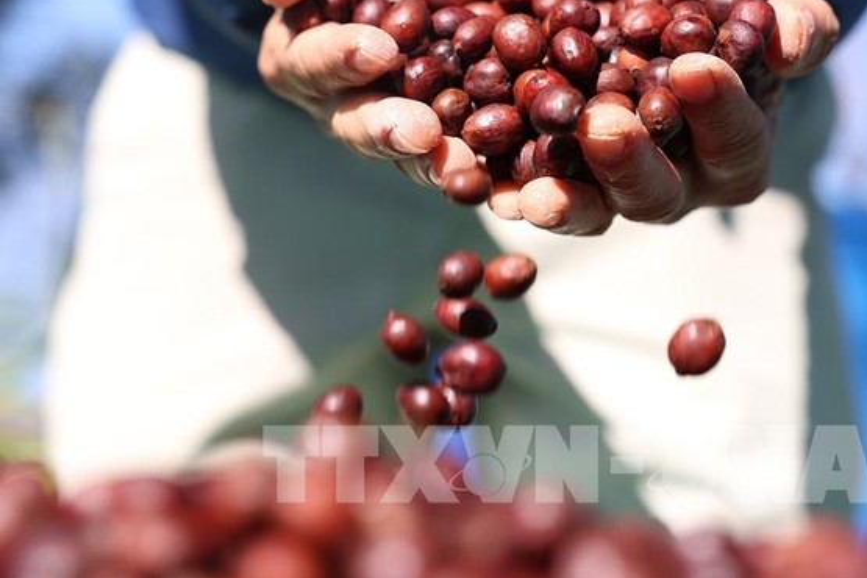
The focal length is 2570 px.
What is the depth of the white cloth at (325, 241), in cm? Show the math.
Edges: (57, 298), (808, 341)
Actual size ≈ 24.2 cm
Apparent size = √((808 − 57)² + (341 − 298)²) = 752 px
Depth = focal length × actual size / apparent size = 2570 × 24.2 / 752 = 82.7 cm
